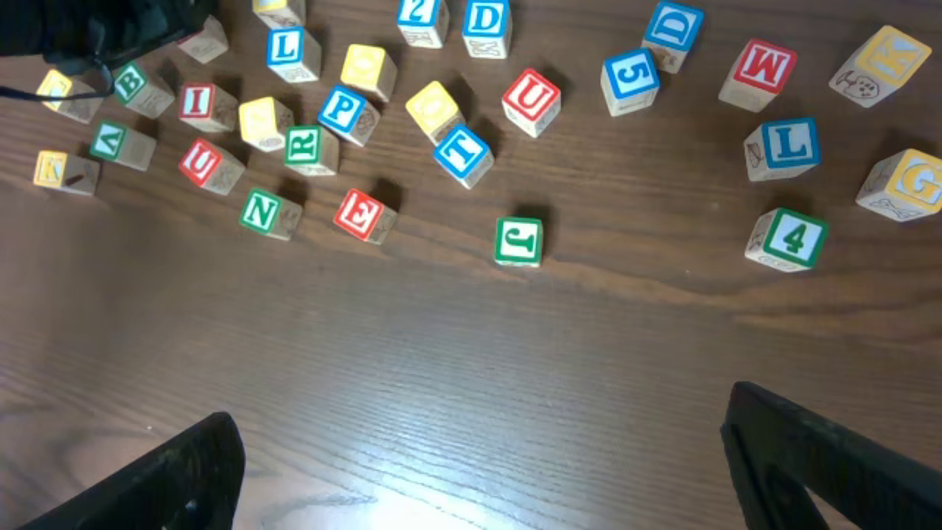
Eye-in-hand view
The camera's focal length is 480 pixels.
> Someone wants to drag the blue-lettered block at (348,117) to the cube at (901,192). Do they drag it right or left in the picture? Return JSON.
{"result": "right"}
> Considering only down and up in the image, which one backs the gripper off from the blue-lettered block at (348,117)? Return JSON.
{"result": "down"}
